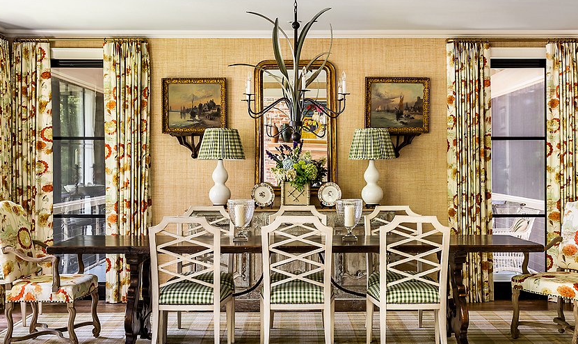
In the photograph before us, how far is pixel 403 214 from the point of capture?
5.59 m

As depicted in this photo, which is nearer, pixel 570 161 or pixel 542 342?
pixel 542 342

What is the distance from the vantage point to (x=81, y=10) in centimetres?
504

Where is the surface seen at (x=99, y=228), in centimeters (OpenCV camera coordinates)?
(-198, 59, 601)

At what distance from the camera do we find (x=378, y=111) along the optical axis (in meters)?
5.86

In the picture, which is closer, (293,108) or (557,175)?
(293,108)

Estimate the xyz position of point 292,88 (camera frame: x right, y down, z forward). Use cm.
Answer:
(2, -59, 413)

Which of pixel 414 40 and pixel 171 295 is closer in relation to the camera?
pixel 171 295

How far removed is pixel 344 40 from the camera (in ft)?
19.3

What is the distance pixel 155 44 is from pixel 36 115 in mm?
1383

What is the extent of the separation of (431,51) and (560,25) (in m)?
1.23

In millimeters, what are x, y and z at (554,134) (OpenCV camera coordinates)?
(2677, -381, 5860)

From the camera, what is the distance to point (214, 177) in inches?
221

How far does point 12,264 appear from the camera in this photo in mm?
4308

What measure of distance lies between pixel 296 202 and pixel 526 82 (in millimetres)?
2727

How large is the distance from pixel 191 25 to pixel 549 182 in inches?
153

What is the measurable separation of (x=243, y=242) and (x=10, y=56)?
3419mm

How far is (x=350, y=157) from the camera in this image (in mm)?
5570

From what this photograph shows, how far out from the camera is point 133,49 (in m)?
5.79

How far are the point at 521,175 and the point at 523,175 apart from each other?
0.8 inches

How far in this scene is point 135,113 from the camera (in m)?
5.77
